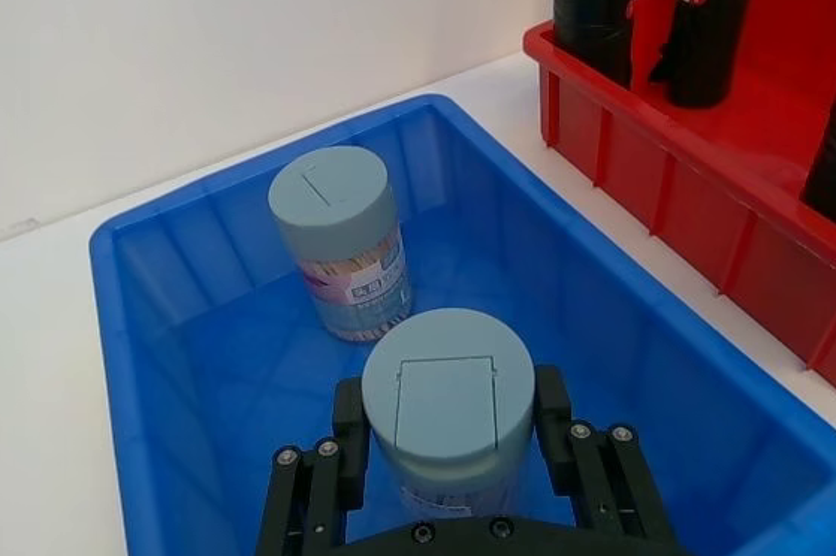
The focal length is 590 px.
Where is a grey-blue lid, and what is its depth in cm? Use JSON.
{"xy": [331, 202], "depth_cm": 22.7}
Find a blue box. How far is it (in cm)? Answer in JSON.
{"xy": [225, 368], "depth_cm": 27.2}
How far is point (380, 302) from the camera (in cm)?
25.6
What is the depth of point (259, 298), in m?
0.304
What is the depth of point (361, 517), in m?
0.220
